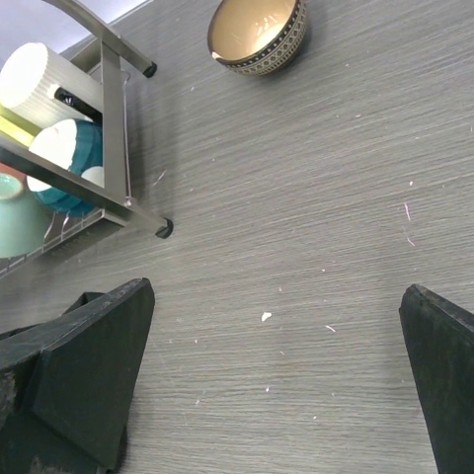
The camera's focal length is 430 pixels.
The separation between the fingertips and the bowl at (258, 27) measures 356 mm.
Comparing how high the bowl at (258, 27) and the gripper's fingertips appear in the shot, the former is higher.
